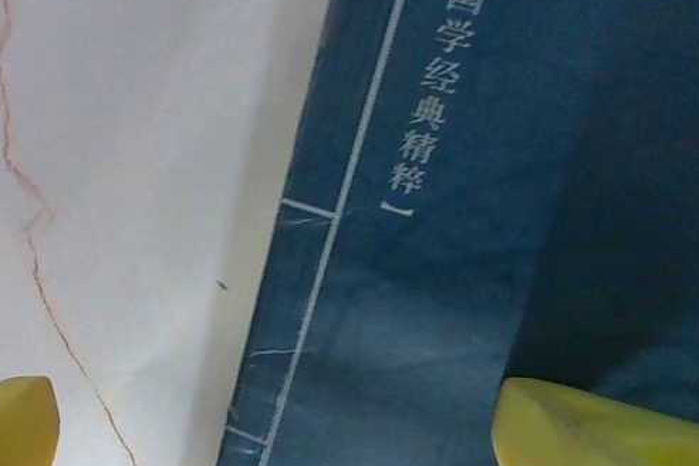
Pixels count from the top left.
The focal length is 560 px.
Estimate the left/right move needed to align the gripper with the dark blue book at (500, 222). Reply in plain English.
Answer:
Measured left/right from the fingertips, the dark blue book at (500, 222) sits 3.4 centimetres right.
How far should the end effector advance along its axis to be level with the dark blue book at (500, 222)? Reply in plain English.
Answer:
The forward offset of the dark blue book at (500, 222) from the gripper's fingertips along the gripper's axis is 0.6 centimetres.
